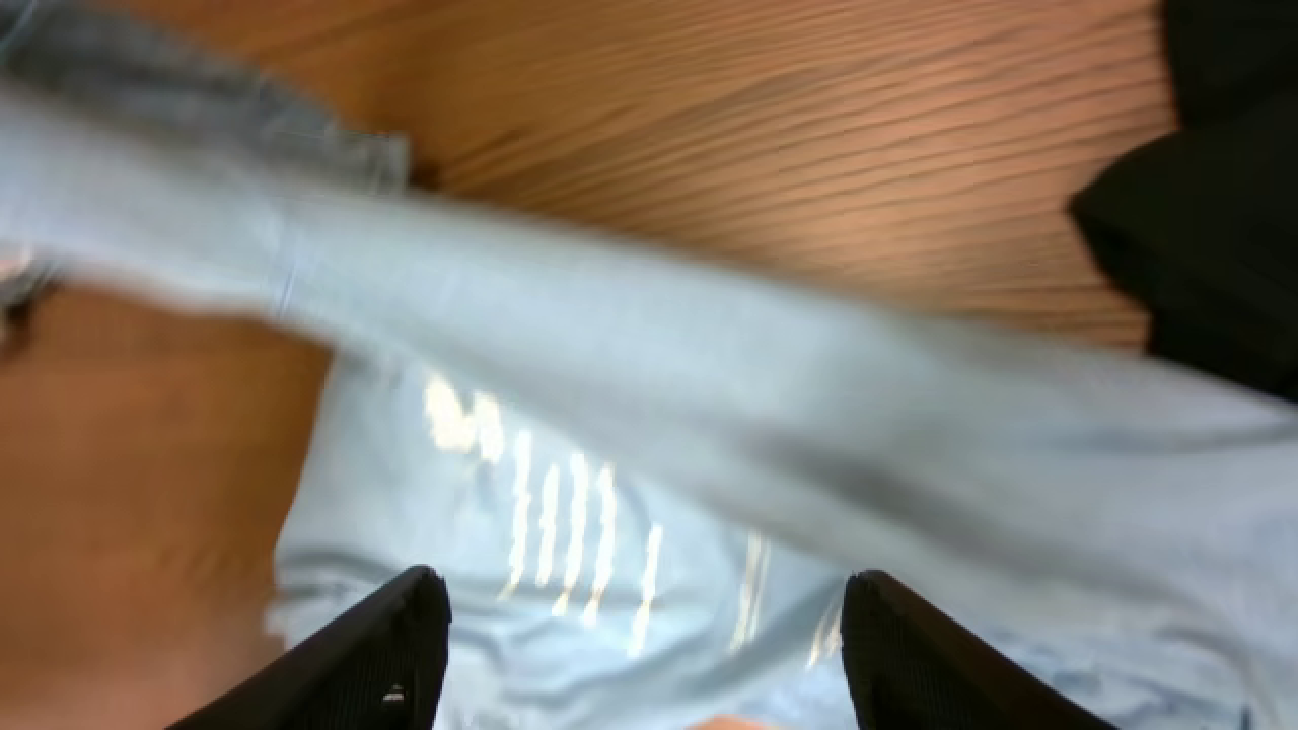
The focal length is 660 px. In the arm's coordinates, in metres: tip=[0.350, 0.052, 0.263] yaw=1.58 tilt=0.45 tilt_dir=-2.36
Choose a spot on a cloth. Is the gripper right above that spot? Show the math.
Cloth: pixel (818, 434)
Where the gripper would land: (808, 374)
Error right in the picture ≈ 0.007 m
Error up in the picture ≈ -0.032 m
Picture right, in the arm's axes = (cos(yaw), sin(yaw)) = (cos(1.58), sin(1.58)) = (-0.009, 1.000)
Picture up, in the arm's axes = (-sin(yaw), cos(yaw)) = (-1.000, -0.009)
Move = error right × picture right + error up × picture up = 0.007 × (-0.009, 1.000) + (-0.032) × (-1.000, -0.009) = (0.032, 0.007) m
Goal = tip + move = (0.350, 0.052) + (0.032, 0.007) = (0.382, 0.059) m
Distance to move = √(0.032² + 0.007²) = 0.033 m
Lined up (within 0.02 m)? 0.033 ≥ 0.02, so no
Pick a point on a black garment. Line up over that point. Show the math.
Black garment: pixel (1187, 211)
Where the gripper would land: (808, 374)
Error right in the picture ≈ 0.152 m
Error up in the picture ≈ 0.077 m
Picture right, in the arm's axes = (cos(yaw), sin(yaw)) = (cos(1.58), sin(1.58)) = (-0.009, 1.000)
Picture up, in the arm's axes = (-sin(yaw), cos(yaw)) = (-1.000, -0.009)
Move = error right × picture right + error up × picture up = 0.152 × (-0.009, 1.000) + 0.077 × (-1.000, -0.009) = (-0.078, 0.151) m
Goal = tip + move = (0.350, 0.052) + (-0.078, 0.151) = (0.272, 0.203) m
Distance to move = √((-0.078)² + 0.151²) = 0.170 m
Lined up before moving (within 0.02 m)? 0.170 ≥ 0.02, so no
